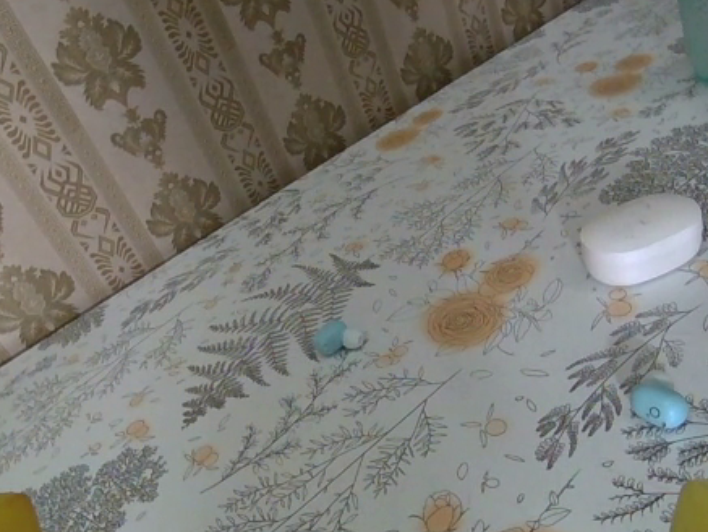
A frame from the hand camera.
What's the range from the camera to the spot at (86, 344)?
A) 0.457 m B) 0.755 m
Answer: A
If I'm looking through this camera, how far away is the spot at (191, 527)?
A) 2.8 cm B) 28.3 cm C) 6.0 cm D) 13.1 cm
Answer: B
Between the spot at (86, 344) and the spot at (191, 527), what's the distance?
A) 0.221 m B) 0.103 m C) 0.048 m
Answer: A
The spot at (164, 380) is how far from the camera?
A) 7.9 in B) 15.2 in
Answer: B
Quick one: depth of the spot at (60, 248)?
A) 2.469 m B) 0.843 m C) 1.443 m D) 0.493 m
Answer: D
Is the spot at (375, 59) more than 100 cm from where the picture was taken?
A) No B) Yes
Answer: A
